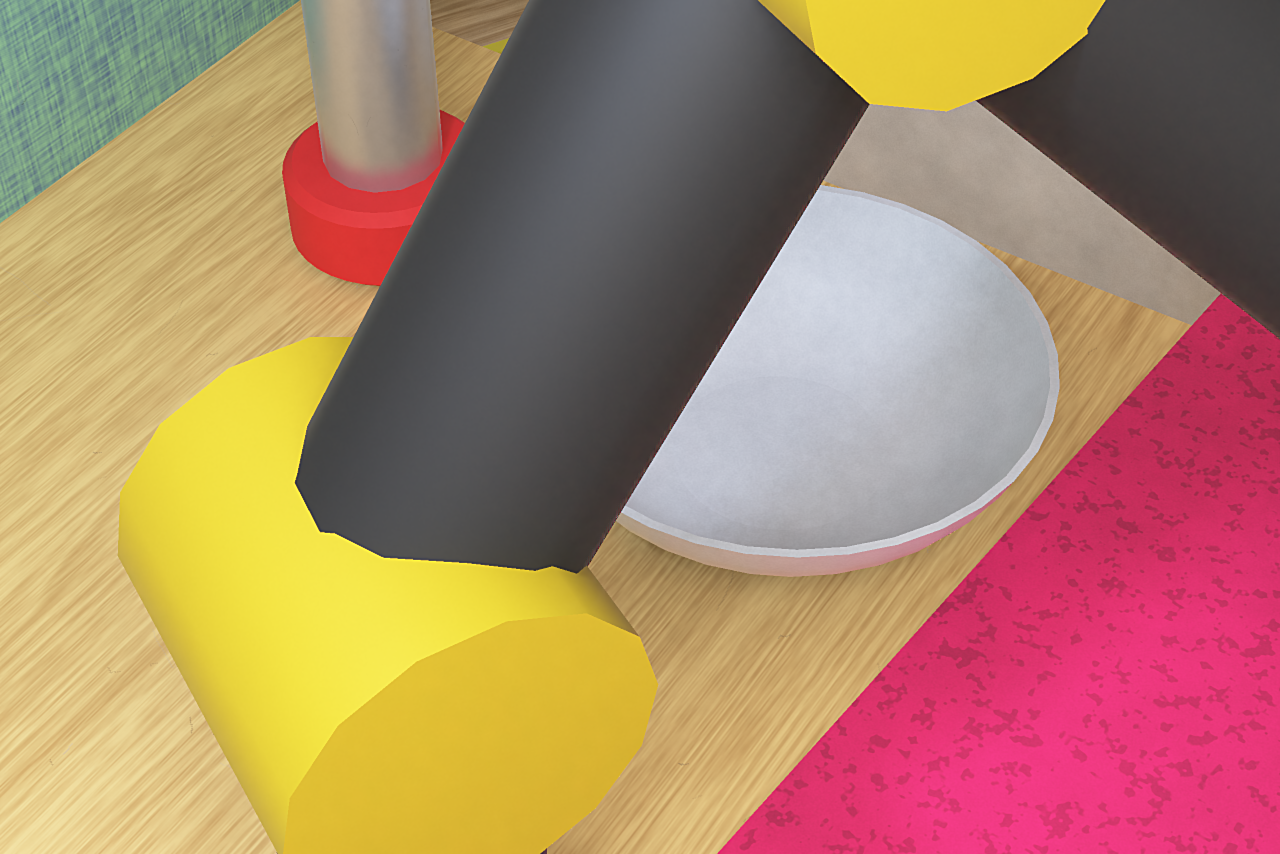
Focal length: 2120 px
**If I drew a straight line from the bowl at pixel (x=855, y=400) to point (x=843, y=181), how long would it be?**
53.2 cm

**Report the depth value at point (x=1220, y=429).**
72.9 cm

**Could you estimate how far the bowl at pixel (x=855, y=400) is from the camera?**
73.6 cm

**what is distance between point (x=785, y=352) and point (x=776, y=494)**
6.8 cm

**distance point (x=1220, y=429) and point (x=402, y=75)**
30.8 cm

